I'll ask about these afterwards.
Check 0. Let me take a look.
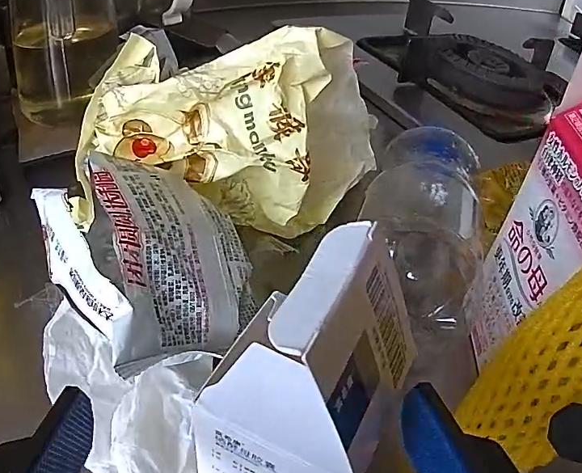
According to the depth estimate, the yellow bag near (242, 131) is 21.0 cm from the camera.
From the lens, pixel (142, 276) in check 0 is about 15.9 cm away.
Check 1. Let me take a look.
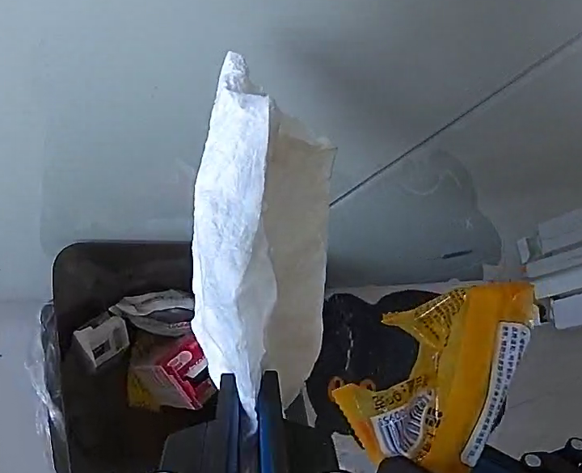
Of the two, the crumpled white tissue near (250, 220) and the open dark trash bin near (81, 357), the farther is the open dark trash bin.
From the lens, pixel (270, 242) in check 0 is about 25.4 cm away.
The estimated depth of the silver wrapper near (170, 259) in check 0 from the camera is 16.9 cm.
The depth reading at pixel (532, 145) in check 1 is 28.1 cm.
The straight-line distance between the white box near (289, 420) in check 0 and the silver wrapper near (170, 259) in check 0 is 9.0 cm.
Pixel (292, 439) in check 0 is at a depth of 9.9 cm.
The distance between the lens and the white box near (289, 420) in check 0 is 9.5 cm.
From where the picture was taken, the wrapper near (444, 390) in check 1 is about 17.0 cm away.
